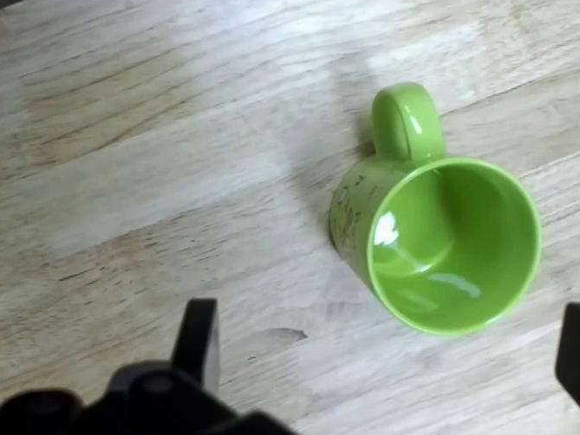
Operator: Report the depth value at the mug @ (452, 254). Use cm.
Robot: Roughly 38.4 centimeters.
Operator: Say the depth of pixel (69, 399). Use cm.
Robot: The depth is 10.8 centimeters.
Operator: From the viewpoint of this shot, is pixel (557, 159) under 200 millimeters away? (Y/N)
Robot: N
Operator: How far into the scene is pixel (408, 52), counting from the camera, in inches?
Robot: Around 14.9 inches.
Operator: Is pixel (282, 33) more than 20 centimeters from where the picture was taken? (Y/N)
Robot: Y
